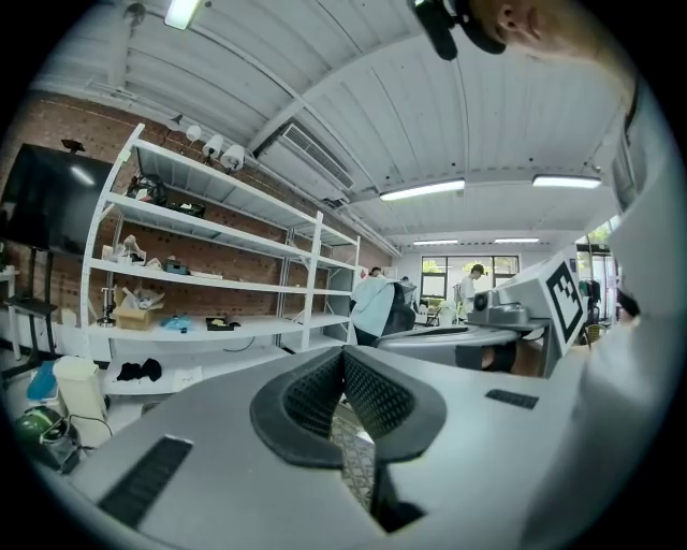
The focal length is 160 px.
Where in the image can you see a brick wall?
(76, 125)

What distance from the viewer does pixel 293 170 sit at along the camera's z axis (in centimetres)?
192.6

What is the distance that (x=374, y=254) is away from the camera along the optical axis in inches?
186.86

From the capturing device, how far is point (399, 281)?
104.8 centimetres

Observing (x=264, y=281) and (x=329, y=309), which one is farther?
(x=329, y=309)

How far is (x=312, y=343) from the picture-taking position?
2.301 metres

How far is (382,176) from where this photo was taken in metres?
2.324

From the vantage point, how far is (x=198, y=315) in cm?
136.6

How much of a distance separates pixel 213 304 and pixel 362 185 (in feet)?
9.289

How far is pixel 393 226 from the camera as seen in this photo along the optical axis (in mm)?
4158

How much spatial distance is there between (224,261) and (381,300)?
5.630ft

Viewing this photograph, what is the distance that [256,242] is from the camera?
1333mm

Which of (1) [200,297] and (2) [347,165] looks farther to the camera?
(2) [347,165]

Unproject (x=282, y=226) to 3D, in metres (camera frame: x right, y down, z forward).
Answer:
(-0.798, -0.606, 2.192)

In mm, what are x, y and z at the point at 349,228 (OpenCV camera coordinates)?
(240, -936, 3662)

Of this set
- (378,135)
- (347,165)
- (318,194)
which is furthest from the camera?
(318,194)

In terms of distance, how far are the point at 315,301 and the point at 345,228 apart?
5.760 ft

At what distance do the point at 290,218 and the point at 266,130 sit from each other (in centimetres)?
107.5
